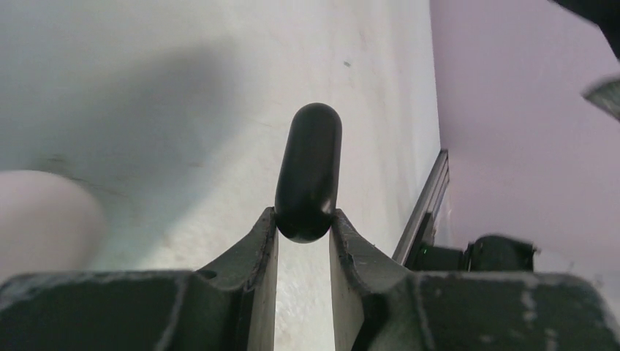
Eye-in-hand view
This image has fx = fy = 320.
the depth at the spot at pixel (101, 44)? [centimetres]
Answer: 11.7 cm
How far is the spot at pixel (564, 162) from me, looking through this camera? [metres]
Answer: 0.601 m
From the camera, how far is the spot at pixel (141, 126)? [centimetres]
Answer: 13.0 cm
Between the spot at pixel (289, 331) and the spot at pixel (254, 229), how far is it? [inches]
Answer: 5.5 in
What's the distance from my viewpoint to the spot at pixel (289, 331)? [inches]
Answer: 8.7 in
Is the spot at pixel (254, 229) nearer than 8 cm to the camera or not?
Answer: no
